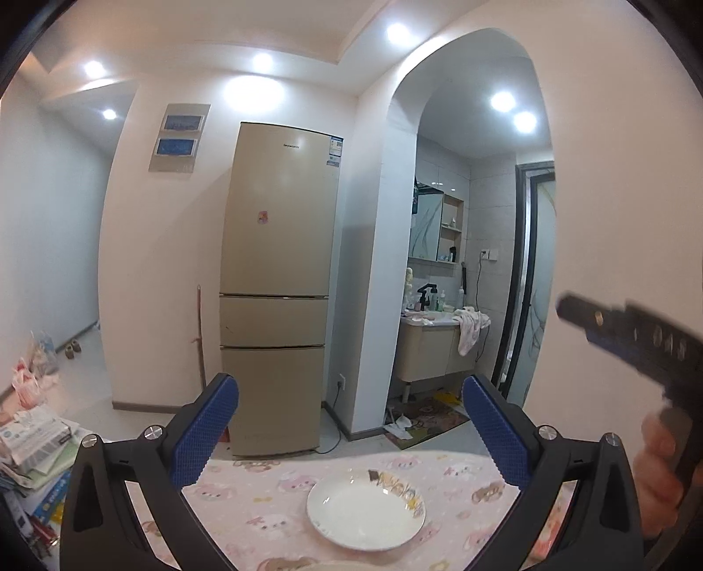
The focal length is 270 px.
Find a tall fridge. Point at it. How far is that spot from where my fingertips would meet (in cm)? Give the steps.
Where the fingertips would meet: pixel (350, 366), depth ≈ 13.1 cm
Tall fridge: pixel (281, 203), depth ≈ 115.6 cm
Forward = object depth − fingertip depth = 115.6 − 13.1 = 102.5 cm
Right of the fingertips ≈ -31.5 cm
Down from the fingertips ≈ -46.0 cm
Total distance = √(forward² + right² + down²) = √(102.5² + (-31.5)² + (-46.0)²) = 116.7 cm
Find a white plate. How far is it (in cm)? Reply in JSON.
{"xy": [364, 510], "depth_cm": 37.6}
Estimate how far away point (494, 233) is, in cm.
205.3
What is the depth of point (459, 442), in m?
1.612
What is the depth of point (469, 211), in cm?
230.8
